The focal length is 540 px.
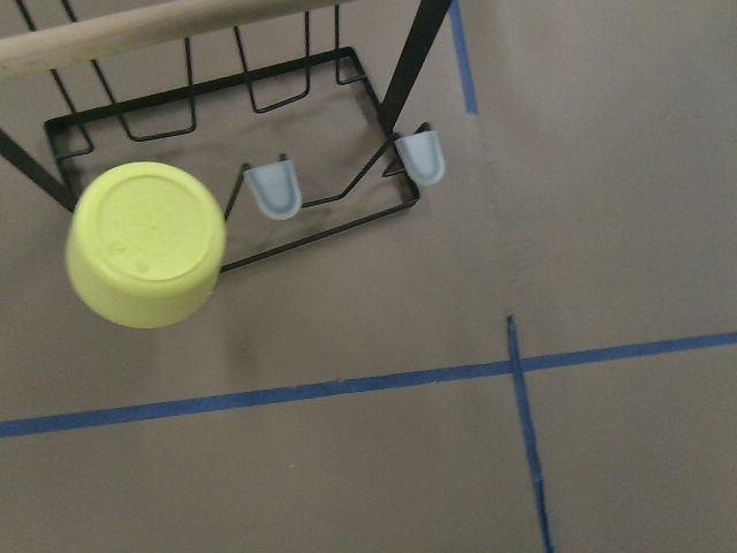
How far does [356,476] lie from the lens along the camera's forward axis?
1.240 ft

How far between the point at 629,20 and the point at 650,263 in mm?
256

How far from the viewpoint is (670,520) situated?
1.443 ft

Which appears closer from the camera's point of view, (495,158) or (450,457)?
(450,457)

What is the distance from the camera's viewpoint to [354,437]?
15.07 inches

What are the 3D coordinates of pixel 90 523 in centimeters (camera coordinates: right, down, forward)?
(-17.2, 15.0, 32.8)

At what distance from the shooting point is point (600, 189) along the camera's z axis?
0.488 meters

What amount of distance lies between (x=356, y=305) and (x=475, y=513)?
17.7 cm

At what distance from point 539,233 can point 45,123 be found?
0.384 m

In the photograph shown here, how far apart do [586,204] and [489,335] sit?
158mm

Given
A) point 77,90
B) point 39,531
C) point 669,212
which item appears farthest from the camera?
point 669,212

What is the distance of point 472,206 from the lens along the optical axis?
0.448m

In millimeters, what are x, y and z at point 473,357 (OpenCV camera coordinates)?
(82, 61, 421)

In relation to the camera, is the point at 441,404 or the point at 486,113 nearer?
the point at 441,404

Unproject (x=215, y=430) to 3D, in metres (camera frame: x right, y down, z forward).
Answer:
(-0.102, 0.101, 0.359)

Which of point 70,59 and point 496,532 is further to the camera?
point 496,532

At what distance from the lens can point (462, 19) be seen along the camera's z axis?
0.484 metres

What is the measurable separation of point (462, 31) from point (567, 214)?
0.189 meters

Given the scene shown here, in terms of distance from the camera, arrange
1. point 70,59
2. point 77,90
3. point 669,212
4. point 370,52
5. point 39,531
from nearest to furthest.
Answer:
1. point 70,59
2. point 39,531
3. point 77,90
4. point 370,52
5. point 669,212

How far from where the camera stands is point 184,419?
35.4 centimetres

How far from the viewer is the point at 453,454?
0.401m

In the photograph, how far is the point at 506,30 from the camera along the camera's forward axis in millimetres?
495

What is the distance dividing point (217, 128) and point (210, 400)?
19.5 cm
